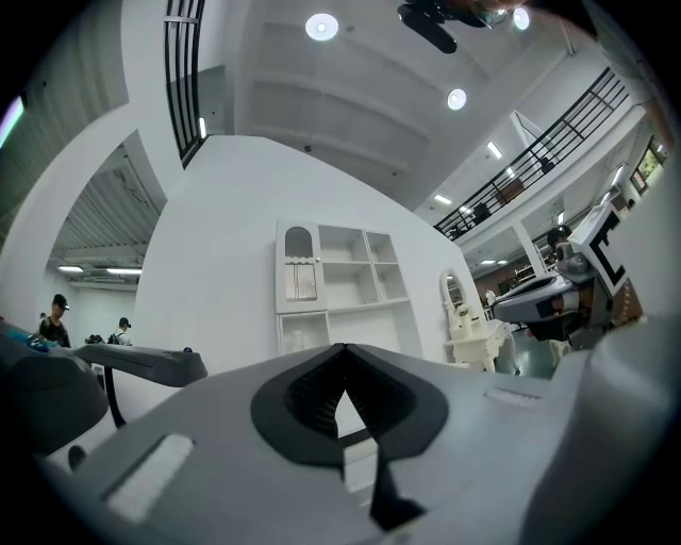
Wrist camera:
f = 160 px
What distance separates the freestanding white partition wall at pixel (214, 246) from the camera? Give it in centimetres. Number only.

100.6

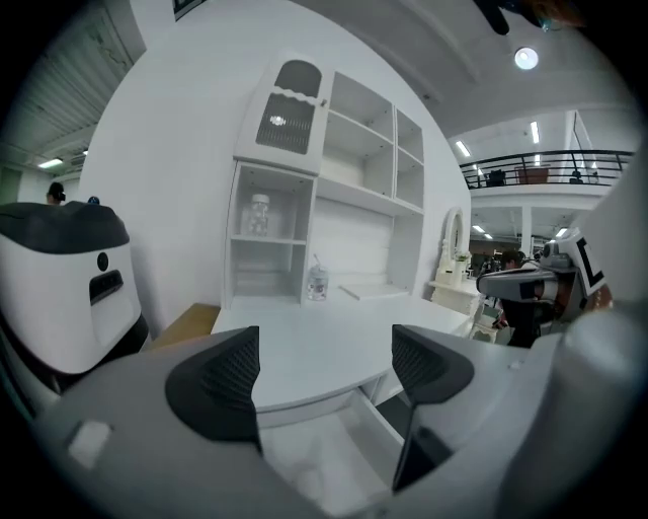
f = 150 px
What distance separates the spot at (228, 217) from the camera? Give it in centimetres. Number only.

41.5

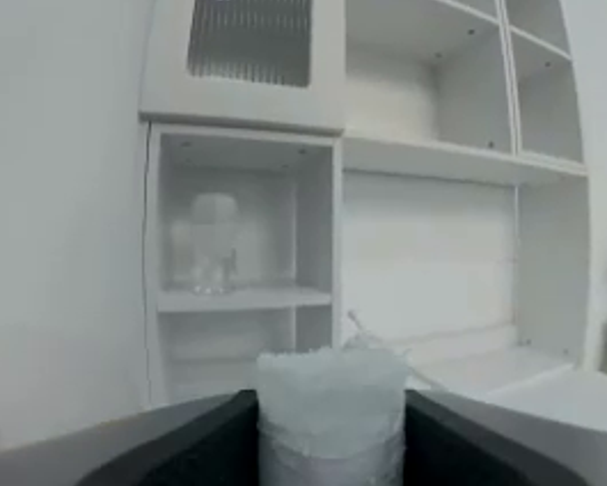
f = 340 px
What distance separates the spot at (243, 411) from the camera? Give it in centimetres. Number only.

8.3

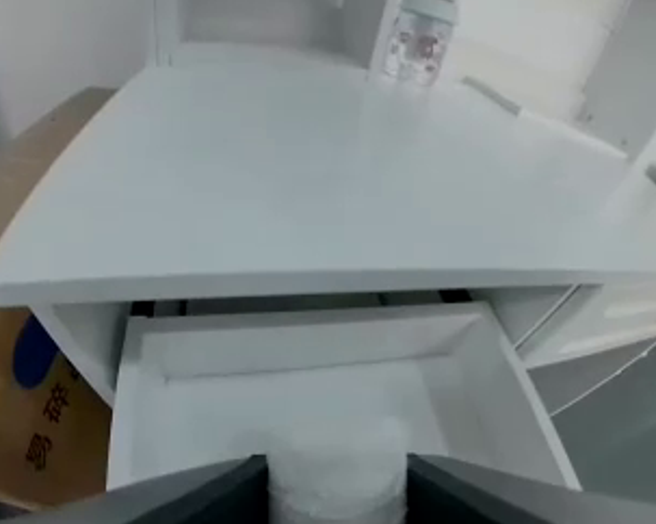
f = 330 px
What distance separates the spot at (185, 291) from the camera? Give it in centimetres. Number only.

13.5

